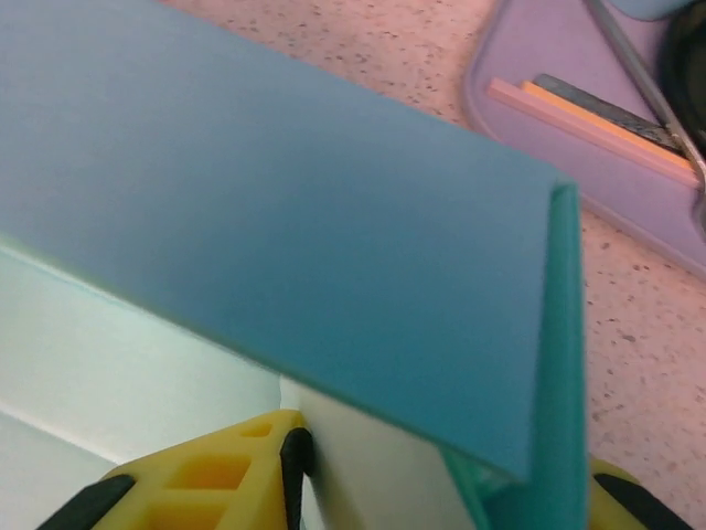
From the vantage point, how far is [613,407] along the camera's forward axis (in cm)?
19.5

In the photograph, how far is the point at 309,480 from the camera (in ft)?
0.305

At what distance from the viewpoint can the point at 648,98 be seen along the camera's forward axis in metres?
0.247

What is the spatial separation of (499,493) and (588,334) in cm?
17.1

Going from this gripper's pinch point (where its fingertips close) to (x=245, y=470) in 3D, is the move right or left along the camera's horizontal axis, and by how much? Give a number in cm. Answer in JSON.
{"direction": "left", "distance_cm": 1.9}

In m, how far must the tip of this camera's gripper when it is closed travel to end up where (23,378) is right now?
0.120

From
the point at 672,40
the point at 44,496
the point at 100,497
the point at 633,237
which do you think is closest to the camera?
the point at 100,497

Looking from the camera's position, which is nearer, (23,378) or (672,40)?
(23,378)

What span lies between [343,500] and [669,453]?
192 millimetres

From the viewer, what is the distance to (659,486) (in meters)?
0.190

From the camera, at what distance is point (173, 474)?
64mm

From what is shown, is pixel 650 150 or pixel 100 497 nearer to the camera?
pixel 100 497

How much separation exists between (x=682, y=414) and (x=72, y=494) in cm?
25.5

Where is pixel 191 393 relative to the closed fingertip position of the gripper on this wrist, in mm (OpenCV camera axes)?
(-58, 8, 56)

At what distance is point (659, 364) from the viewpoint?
0.208m

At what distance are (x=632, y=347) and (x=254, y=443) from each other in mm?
202

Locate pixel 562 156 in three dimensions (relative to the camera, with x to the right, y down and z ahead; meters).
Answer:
(0.108, -0.059, 0.223)

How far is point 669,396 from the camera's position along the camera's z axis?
20.5cm

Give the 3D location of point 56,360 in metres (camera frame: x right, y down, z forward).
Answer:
(-0.100, 0.030, 0.143)

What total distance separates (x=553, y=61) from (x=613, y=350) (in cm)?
16.0

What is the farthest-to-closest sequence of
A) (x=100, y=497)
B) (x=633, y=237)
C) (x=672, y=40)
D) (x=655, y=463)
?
(x=672, y=40) → (x=633, y=237) → (x=655, y=463) → (x=100, y=497)

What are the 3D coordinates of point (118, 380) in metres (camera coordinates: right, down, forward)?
(-0.080, 0.038, 0.146)

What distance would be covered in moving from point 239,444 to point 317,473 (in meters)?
0.023

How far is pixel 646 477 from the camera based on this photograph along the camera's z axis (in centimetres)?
19.0

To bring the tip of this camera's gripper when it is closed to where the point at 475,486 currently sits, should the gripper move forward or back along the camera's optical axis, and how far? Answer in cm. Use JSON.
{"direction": "back", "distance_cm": 3.3}

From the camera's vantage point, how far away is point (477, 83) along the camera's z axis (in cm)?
22.0

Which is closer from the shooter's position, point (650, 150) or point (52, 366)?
point (52, 366)
